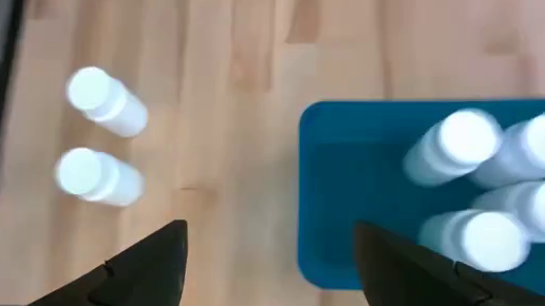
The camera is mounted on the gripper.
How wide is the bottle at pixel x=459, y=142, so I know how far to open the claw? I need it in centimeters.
Best guess: 4.0 cm.

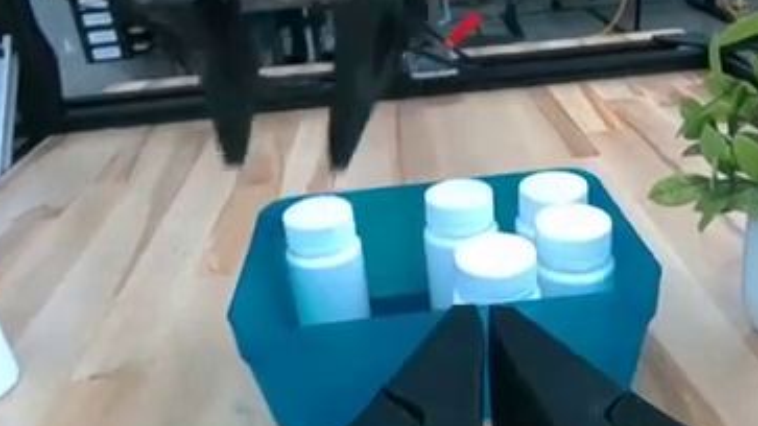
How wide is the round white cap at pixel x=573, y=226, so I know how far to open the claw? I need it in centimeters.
Best guess: 3.4 cm.

